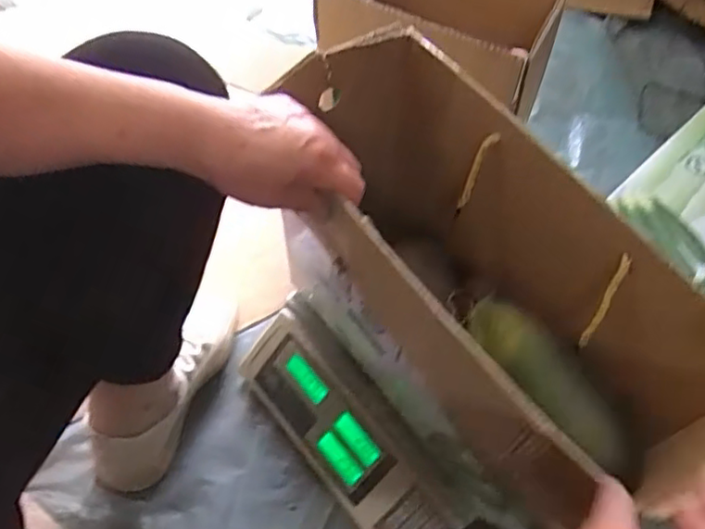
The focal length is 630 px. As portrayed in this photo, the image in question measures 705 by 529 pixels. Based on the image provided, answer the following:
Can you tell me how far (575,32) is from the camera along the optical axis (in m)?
1.010

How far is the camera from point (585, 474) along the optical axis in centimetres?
32.7

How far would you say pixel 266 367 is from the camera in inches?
27.76

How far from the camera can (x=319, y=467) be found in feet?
2.194

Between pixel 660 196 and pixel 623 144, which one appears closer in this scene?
pixel 660 196

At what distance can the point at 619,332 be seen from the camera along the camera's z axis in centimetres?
45.5

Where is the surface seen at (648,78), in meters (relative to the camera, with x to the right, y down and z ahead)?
(0.473, -0.298, 0.985)

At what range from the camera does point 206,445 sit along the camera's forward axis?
69.7cm

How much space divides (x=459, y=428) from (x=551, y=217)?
0.581ft

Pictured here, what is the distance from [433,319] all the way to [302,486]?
369 millimetres

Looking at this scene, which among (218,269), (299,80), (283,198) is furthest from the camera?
(218,269)

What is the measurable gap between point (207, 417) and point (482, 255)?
362 mm

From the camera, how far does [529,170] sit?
18.45 inches

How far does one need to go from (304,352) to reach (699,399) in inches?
15.09

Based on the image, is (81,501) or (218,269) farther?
(218,269)

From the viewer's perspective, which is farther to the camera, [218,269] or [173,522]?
[218,269]

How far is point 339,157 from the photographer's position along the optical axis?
40.4cm

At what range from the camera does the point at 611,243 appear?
0.429 metres

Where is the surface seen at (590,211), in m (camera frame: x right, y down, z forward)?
(0.166, -0.037, 0.431)

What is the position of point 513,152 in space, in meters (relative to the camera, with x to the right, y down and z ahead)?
(0.122, -0.084, 0.468)

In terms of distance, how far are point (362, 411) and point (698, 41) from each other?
0.865 metres

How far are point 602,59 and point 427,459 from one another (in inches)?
28.61

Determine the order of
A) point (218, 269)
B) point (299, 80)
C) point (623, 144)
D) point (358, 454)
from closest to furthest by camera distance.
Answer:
point (299, 80)
point (358, 454)
point (218, 269)
point (623, 144)
